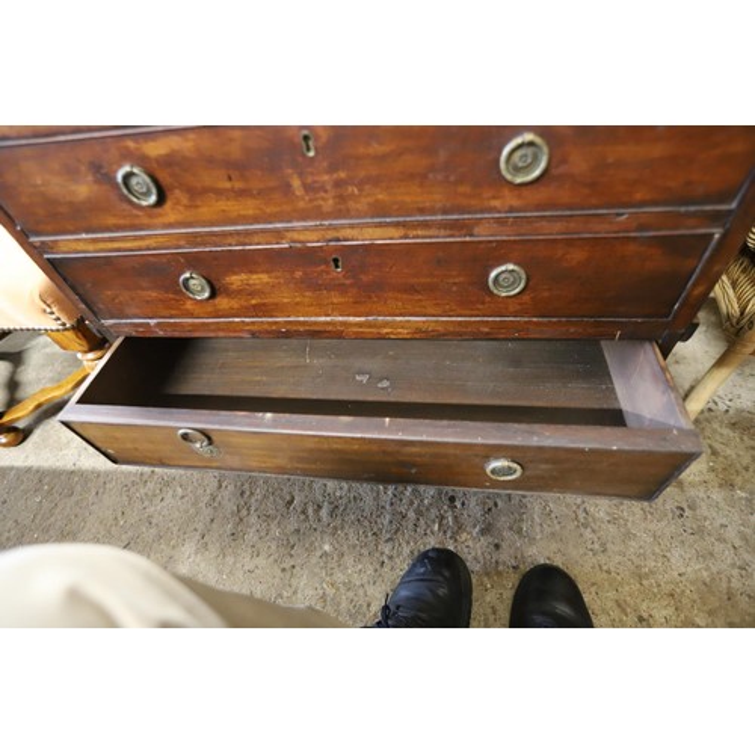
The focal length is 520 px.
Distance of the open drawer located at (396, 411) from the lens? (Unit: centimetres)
Roughly 74.1 centimetres.
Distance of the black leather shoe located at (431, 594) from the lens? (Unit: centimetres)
Roughly 72.8 centimetres.
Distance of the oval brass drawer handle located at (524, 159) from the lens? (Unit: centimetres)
Roughly 49.2 centimetres.
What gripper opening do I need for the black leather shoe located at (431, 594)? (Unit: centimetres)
Looks like 10.6 centimetres.
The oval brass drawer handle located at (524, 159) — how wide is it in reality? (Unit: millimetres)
I'd put it at 50 millimetres.
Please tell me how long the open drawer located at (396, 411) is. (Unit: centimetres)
I make the open drawer located at (396, 411) about 81.6 centimetres.
